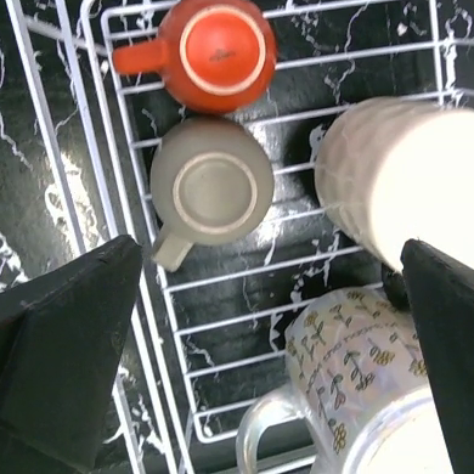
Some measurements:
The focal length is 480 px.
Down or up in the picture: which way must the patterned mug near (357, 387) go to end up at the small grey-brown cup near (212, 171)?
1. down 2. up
2.
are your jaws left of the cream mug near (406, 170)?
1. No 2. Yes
2.
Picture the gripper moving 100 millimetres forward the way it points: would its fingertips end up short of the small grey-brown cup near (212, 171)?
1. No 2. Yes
1.
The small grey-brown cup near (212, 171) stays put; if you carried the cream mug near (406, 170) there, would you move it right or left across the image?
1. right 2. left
2.
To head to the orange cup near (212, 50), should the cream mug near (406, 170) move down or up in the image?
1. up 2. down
1.
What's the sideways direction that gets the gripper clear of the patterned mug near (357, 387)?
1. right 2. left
2.
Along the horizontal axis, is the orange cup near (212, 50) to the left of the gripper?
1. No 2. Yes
2.
